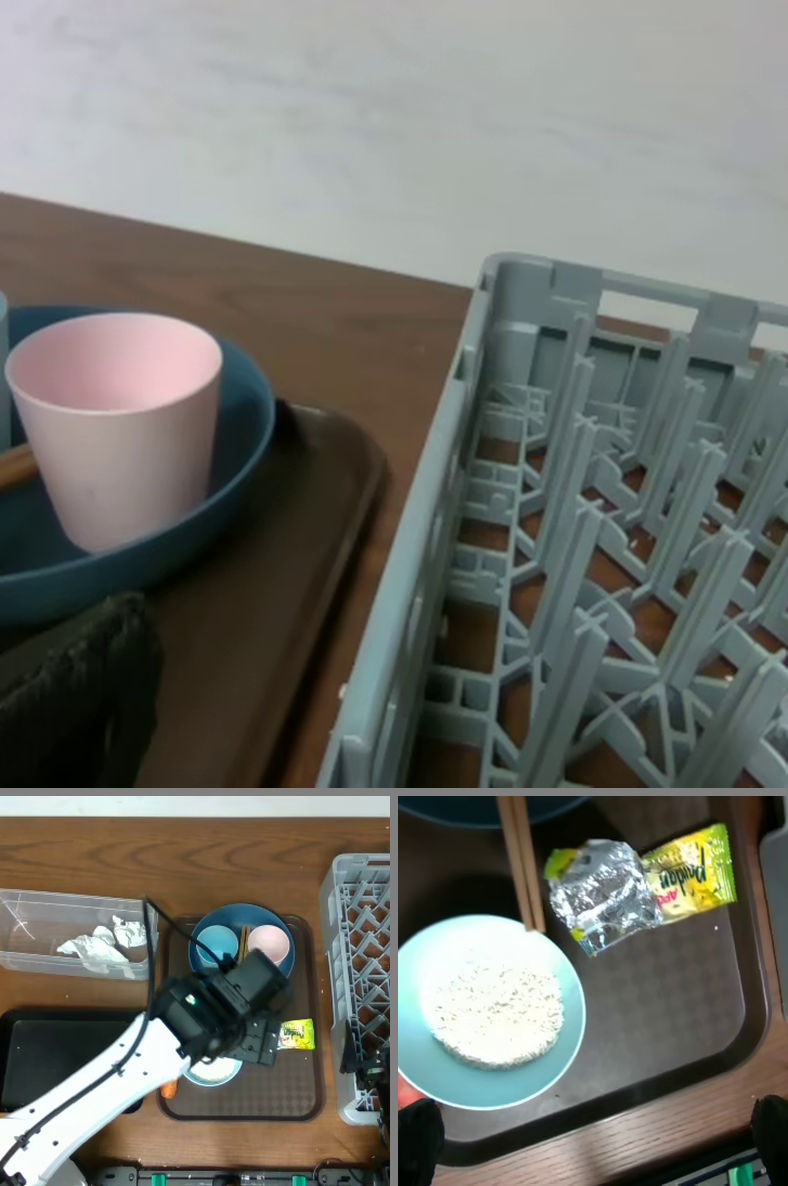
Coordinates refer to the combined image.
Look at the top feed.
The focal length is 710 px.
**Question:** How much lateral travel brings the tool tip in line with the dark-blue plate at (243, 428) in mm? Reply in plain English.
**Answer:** From here, 116 millimetres to the left.

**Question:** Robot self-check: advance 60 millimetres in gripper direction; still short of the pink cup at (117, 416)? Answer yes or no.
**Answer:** yes

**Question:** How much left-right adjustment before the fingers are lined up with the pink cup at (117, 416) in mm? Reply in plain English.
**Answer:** 129 millimetres to the left or so.

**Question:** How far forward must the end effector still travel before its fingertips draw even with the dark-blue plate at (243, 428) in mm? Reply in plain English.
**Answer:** About 224 millimetres along the axis.

